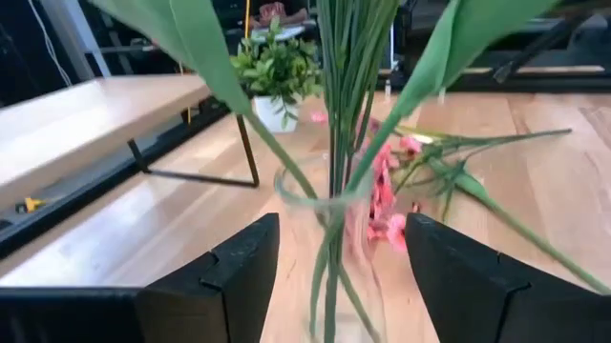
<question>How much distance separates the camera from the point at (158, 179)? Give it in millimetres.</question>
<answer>About 453 mm.</answer>
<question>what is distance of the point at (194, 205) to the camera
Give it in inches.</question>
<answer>About 15.2 in.</answer>
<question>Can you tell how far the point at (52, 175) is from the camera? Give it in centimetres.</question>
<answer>About 18.3 cm.</answer>
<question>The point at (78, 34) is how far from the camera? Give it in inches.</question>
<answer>About 136.6 in.</answer>
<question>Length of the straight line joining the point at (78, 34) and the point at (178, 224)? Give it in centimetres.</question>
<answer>About 429.4 cm.</answer>
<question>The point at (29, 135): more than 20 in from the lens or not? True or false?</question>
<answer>False.</answer>
